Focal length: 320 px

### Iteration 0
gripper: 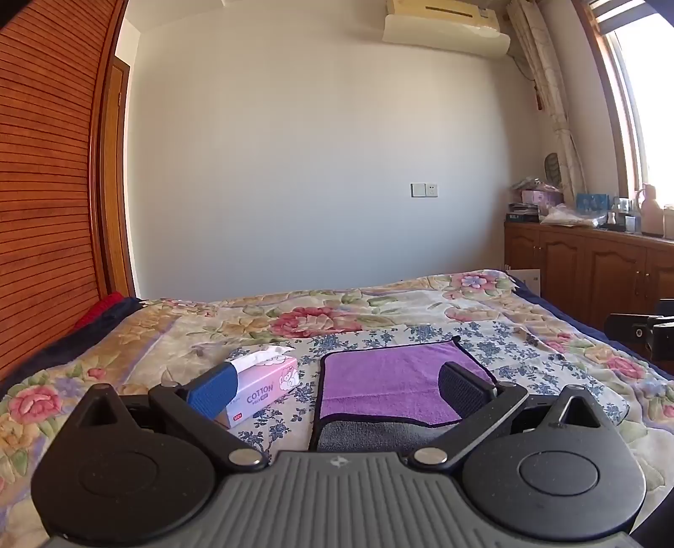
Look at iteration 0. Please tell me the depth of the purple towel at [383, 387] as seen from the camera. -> About 1.6 feet from the camera.
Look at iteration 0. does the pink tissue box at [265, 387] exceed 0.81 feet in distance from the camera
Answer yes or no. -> Yes.

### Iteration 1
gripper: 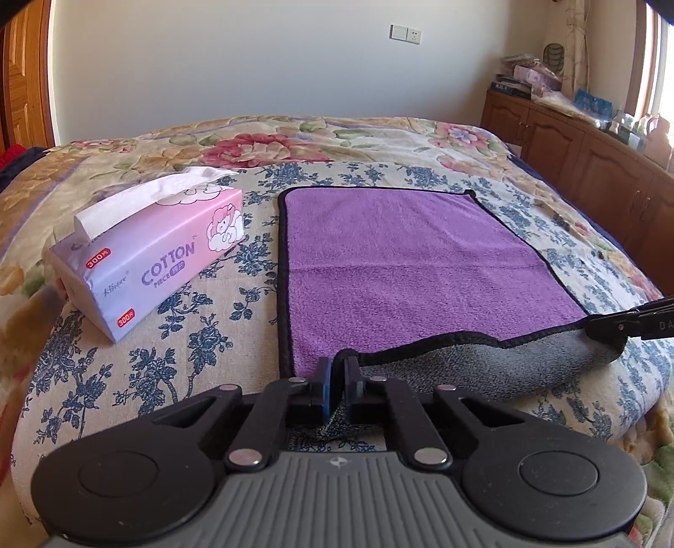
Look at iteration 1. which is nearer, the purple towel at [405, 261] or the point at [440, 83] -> the purple towel at [405, 261]
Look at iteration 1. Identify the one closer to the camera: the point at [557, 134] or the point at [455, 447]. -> Pretty sure it's the point at [455, 447].
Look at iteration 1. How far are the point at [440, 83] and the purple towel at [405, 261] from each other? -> It comes to 5.5 feet.
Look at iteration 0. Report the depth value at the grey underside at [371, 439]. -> 1.1 feet.
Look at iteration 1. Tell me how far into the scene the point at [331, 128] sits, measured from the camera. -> The camera is 2.4 feet from the point at [331, 128].
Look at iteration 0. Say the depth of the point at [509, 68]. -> Roughly 5.3 feet from the viewpoint.
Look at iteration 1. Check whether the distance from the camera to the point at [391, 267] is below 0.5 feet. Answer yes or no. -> No.
